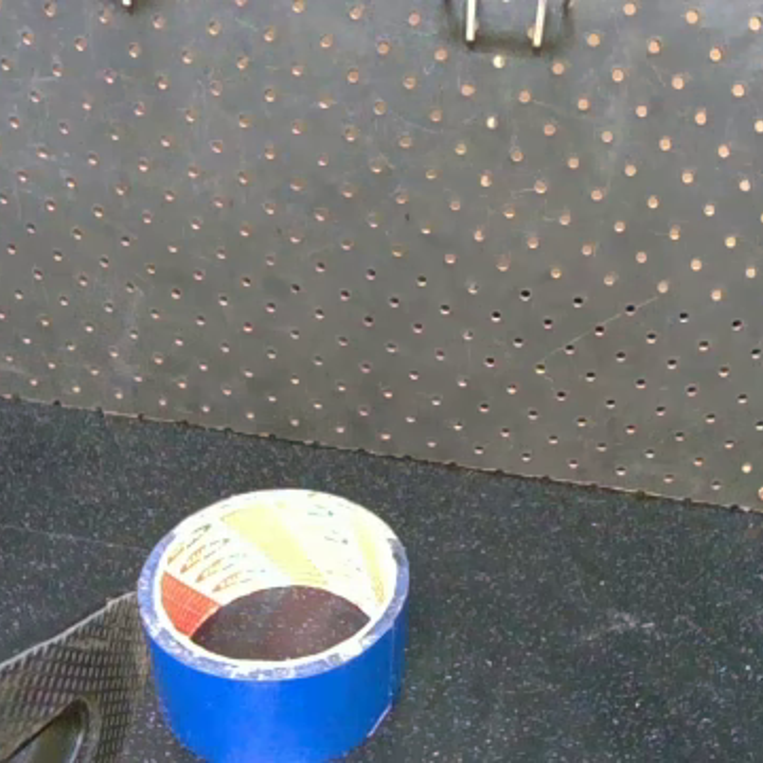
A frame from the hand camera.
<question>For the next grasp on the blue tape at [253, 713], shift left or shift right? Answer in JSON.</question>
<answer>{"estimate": "left"}</answer>
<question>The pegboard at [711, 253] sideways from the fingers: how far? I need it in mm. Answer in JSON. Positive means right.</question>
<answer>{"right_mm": 105}</answer>
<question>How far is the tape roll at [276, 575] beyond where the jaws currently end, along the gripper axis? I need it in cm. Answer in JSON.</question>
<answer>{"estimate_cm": 14.8}</answer>
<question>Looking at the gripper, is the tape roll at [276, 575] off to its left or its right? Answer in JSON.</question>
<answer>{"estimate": "left"}</answer>
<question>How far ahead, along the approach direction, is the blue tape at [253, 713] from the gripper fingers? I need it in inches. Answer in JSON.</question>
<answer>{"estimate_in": 2.6}</answer>
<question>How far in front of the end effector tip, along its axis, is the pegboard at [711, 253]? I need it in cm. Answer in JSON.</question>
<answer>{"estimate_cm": 23.9}</answer>
